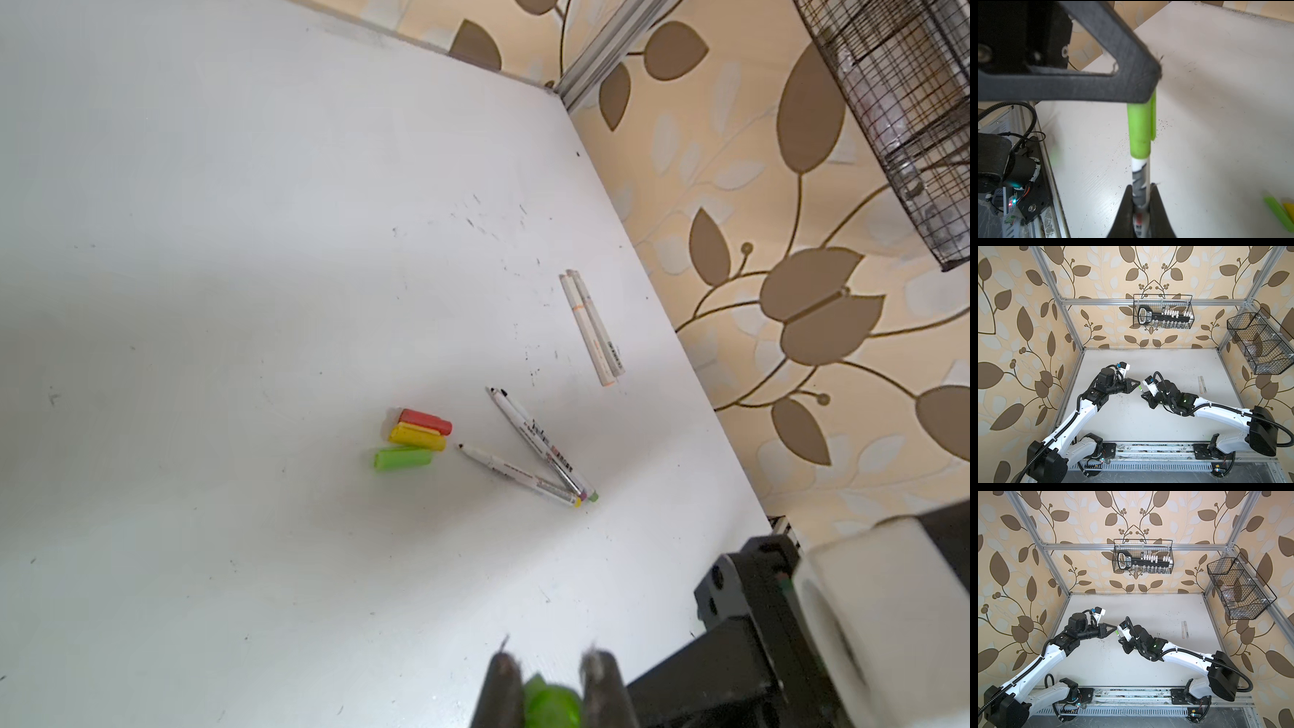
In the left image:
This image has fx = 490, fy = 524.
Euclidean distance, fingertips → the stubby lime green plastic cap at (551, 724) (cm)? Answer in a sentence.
It's 0.6 cm.
